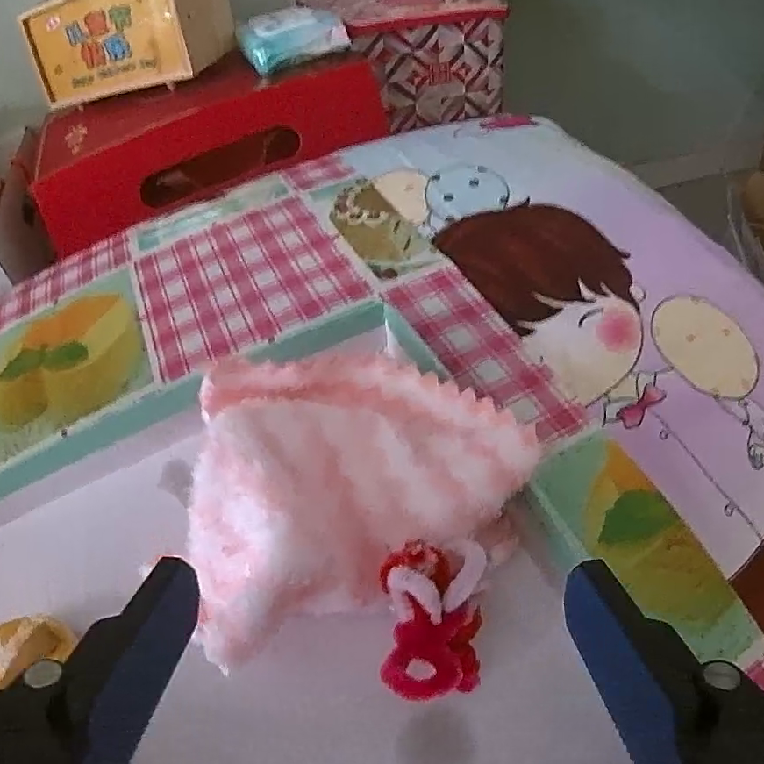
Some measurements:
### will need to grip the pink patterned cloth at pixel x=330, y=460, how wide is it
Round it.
11 centimetres

